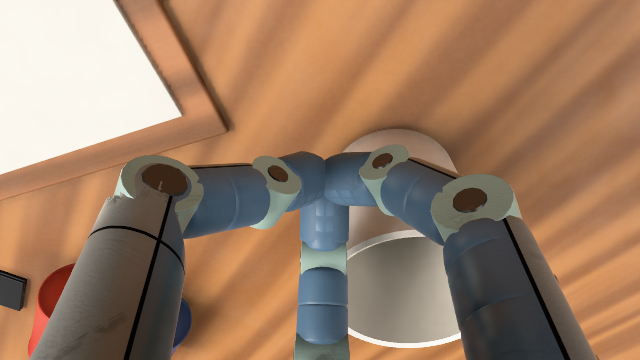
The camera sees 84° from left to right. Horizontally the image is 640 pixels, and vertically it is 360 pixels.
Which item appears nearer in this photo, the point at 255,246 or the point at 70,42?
the point at 70,42

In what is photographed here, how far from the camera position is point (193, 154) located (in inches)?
9.49

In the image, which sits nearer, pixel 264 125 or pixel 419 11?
pixel 419 11

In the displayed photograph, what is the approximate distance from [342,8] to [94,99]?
0.15 m

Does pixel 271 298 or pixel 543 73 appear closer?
pixel 543 73

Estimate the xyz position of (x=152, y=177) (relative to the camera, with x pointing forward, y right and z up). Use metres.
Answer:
(0.077, -0.036, 0.001)

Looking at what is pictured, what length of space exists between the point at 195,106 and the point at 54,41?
7.8cm

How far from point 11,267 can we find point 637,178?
1.638ft

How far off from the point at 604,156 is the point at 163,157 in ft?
0.85

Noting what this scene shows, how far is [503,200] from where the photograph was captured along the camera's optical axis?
7.4 cm

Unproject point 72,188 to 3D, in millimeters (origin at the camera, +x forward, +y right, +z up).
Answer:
(264, -183, -6)

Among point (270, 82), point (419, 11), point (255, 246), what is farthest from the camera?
point (255, 246)

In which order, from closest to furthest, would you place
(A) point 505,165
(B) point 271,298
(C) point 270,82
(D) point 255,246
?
1. (C) point 270,82
2. (A) point 505,165
3. (D) point 255,246
4. (B) point 271,298

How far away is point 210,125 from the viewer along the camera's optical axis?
22.1 centimetres

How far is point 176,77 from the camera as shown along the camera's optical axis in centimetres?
20.4

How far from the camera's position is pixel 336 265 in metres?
0.13

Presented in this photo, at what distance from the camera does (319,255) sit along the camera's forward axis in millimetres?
126

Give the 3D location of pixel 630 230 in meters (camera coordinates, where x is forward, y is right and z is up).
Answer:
(0.259, 0.225, -0.037)

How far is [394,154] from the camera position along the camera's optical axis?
0.352 feet

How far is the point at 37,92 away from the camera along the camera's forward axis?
21.1cm

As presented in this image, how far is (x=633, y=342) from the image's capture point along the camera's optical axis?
1.105 feet

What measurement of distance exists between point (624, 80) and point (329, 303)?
0.21 meters

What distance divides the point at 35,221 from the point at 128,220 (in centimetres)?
29.2
